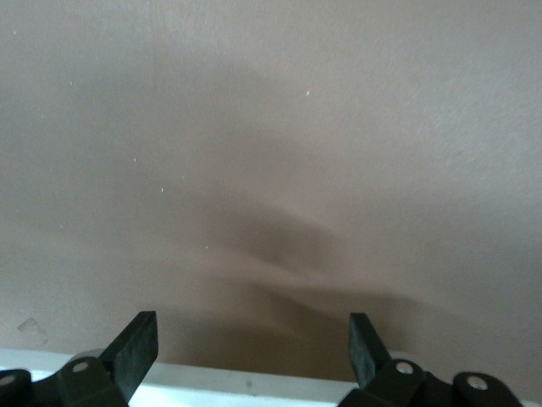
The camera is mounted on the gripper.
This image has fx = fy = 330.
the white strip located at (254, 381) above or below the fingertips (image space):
below
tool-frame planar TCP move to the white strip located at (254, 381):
0.1 centimetres right / 2.0 centimetres down
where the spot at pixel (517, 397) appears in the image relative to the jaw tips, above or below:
below
